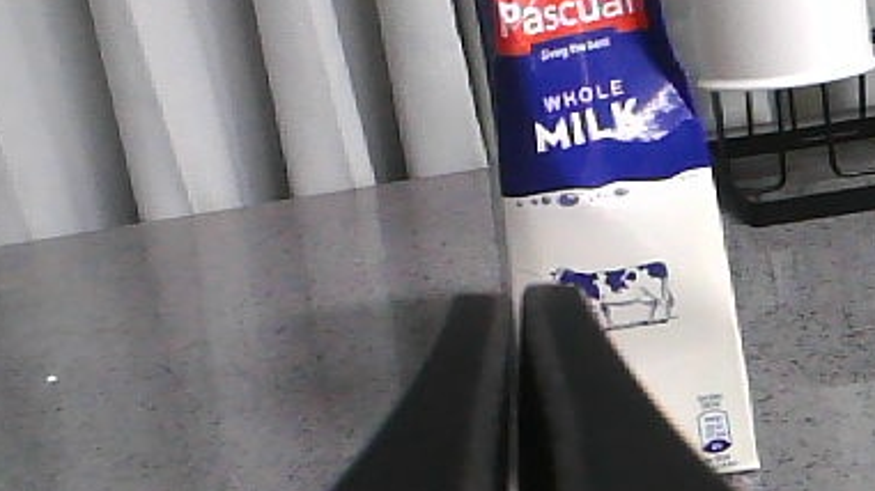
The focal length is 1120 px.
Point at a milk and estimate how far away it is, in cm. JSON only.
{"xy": [605, 161], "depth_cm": 34.4}
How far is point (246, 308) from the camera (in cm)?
58.7
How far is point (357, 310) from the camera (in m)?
0.56
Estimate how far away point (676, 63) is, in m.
0.35
